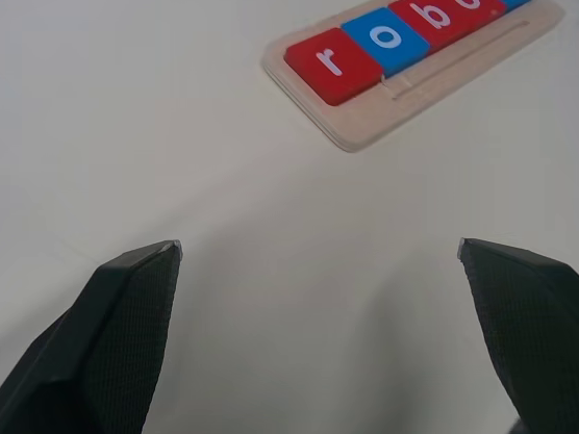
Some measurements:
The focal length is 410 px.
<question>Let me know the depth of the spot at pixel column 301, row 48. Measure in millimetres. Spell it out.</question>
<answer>one hundred sixty-four millimetres</answer>
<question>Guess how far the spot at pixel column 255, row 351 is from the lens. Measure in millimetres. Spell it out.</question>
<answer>one hundred eighteen millimetres</answer>
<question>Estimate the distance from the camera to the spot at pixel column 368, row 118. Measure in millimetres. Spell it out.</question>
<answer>one hundred sixty millimetres</answer>
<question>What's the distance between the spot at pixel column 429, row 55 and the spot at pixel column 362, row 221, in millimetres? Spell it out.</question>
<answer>ninety millimetres</answer>
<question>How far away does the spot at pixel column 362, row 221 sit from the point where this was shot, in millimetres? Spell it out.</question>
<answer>one hundred forty-four millimetres</answer>
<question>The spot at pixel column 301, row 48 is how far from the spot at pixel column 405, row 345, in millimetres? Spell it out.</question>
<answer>one hundred eighteen millimetres</answer>
